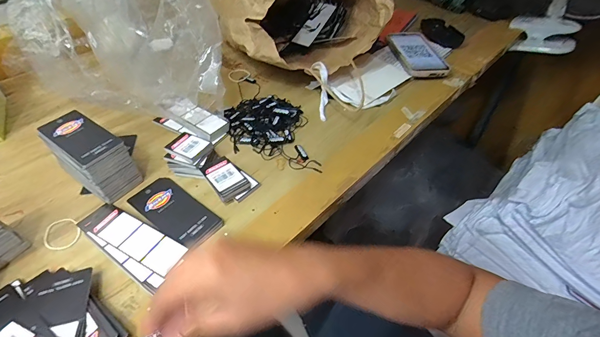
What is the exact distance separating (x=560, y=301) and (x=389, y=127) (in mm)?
295

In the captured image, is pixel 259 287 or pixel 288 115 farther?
pixel 288 115

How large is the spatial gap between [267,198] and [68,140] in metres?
0.24

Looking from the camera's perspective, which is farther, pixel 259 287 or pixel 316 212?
pixel 316 212

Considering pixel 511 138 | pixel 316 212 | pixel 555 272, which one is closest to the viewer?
pixel 316 212

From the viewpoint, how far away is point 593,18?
2.168 ft

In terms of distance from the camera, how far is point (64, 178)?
1.347ft

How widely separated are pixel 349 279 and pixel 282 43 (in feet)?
1.64

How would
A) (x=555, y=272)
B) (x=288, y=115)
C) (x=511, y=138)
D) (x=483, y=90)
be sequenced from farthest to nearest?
(x=511, y=138) > (x=483, y=90) > (x=555, y=272) > (x=288, y=115)

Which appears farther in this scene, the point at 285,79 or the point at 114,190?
the point at 285,79

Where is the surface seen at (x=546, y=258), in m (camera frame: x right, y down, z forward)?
(0.476, 0.173, 0.612)

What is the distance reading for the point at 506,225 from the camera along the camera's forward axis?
0.63m

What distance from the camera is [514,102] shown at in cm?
118.3

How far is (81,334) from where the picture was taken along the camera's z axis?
262mm

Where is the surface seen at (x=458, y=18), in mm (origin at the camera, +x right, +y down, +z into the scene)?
(399, -380, 800)

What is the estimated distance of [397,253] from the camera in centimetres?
28.3

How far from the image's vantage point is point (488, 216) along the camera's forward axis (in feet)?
2.19

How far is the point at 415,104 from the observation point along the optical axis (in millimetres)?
519

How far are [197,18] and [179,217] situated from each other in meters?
0.24

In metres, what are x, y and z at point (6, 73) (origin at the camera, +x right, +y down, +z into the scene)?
(-0.511, -0.165, 0.551)

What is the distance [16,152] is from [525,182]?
2.845 ft

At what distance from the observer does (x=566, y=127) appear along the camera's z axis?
0.73m

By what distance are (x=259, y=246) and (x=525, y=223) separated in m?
0.59
